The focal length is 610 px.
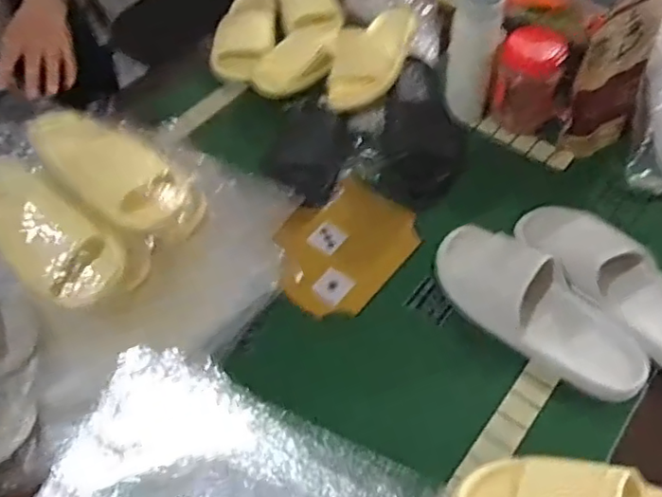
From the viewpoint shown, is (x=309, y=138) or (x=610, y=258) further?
(x=309, y=138)

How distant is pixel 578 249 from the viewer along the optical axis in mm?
748

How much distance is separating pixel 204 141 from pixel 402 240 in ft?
1.156

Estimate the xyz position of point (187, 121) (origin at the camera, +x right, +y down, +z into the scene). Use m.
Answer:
(-0.226, -0.199, 0.965)

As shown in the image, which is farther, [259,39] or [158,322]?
[259,39]

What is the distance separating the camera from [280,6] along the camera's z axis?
1.179 metres

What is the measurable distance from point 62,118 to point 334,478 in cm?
60.1

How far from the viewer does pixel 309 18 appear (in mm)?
1090

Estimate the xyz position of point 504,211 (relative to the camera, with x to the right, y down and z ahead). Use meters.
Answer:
(0.248, -0.053, 0.859)

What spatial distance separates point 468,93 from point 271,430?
0.584m

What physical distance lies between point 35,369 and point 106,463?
0.494ft

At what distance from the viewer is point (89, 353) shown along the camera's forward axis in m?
0.723

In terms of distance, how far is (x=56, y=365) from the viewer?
713 millimetres

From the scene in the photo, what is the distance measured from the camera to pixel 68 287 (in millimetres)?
709

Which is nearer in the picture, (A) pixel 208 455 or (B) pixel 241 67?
(A) pixel 208 455

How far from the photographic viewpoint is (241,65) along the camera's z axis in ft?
3.359

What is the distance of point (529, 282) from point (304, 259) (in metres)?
0.293

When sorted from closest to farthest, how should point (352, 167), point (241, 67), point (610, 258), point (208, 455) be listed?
point (208, 455)
point (610, 258)
point (352, 167)
point (241, 67)

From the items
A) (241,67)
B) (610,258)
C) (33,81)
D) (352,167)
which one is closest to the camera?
(610,258)

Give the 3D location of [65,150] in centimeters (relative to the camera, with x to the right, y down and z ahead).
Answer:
(-34.6, -12.8, 80.8)

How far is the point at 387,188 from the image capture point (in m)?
0.876

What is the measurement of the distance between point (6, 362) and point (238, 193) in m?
0.350

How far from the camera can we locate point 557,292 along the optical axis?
725 millimetres
